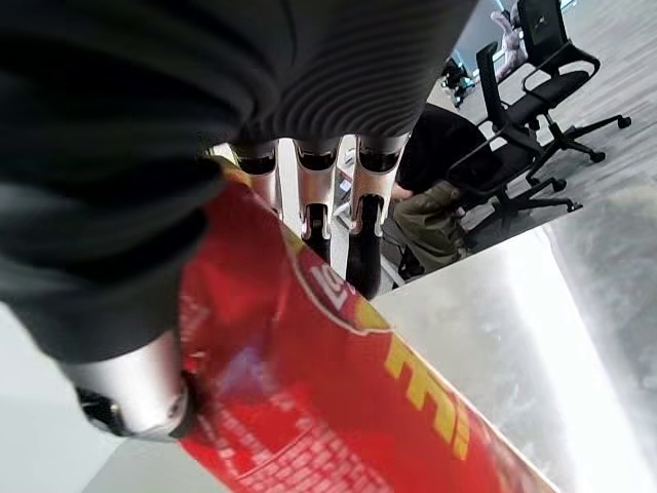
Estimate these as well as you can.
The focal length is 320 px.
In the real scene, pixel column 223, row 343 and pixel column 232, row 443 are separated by 25 mm, point to point.
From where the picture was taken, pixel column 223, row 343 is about 86 mm away.
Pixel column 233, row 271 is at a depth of 88 mm.
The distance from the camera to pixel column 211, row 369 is 85 mm.
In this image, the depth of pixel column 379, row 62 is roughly 70 mm.
